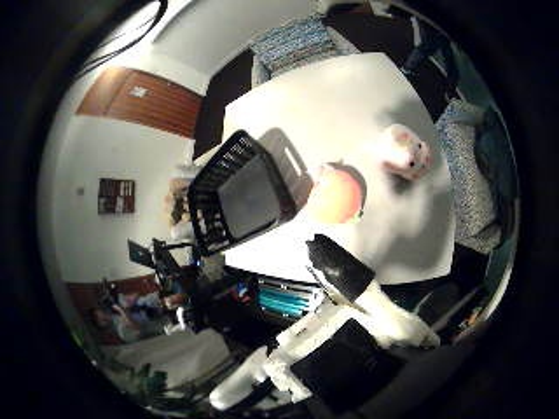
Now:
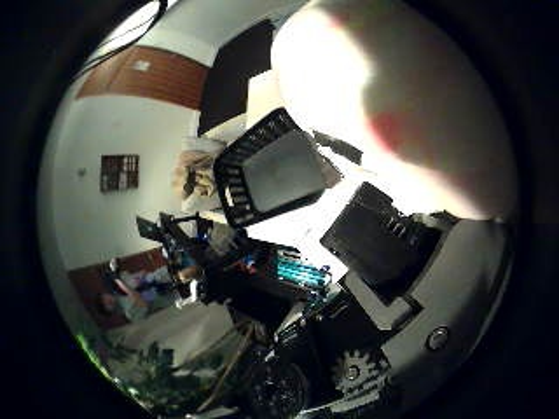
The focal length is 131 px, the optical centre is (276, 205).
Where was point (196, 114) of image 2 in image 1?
[191, 143]
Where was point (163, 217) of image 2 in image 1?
[155, 243]
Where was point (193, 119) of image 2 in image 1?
[187, 149]
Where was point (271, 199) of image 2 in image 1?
[244, 226]
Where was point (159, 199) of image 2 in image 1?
[154, 226]
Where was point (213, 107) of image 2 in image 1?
[203, 135]
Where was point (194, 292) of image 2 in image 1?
[181, 319]
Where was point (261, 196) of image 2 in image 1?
[234, 222]
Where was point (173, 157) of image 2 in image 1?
[169, 185]
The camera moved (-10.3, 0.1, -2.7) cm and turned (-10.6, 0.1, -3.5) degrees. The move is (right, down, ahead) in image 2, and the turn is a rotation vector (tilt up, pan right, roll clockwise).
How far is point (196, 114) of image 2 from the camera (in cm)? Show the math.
Same point in image 1: (191, 143)
Lens distortion: too large to triangulate
Depth ≈ 202.9 cm
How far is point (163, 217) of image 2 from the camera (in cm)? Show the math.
Same point in image 1: (155, 243)
Lens distortion: too large to triangulate
Depth ≈ 111.6 cm
